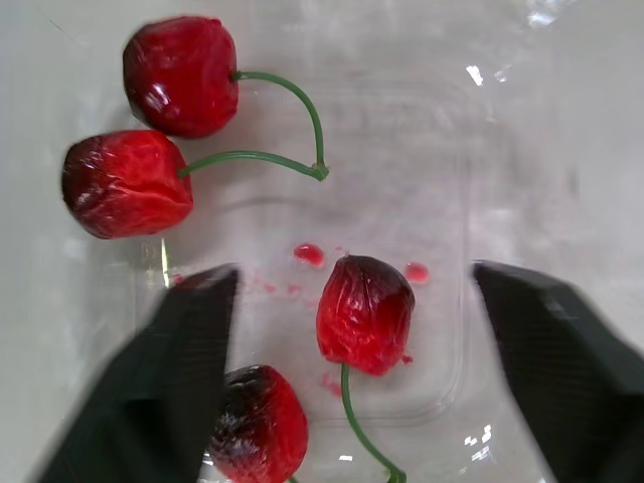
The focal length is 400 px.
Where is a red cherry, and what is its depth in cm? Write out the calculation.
Location: (124, 190)
Opposite edges: (119, 132), (132, 235)
Apparent span = sqrt((132 - 119)^2 + (235 - 132)^2) = 104 px
Physical span: about 2.7 cm
Distance from the camera = focal length * physical span / apparent span = 400 * 2.7 / 104 = 10.4 cm
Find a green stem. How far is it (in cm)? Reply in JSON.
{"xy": [358, 432], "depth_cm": 11.8}
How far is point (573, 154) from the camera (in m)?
0.120
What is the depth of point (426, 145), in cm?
12.2
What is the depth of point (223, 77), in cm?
11.0
